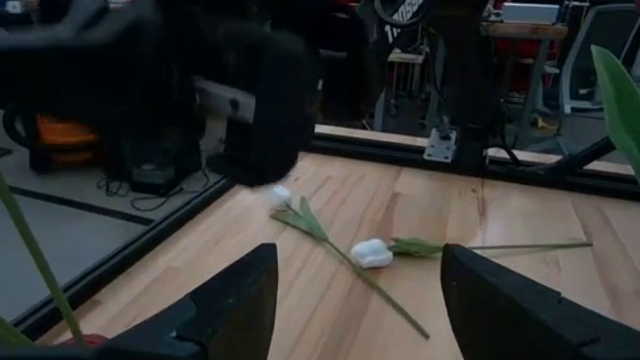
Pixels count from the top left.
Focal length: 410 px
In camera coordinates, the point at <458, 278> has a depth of 0.09 m.
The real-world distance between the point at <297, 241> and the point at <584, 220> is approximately 0.43 m.
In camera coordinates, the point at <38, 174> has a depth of 2.63 m.
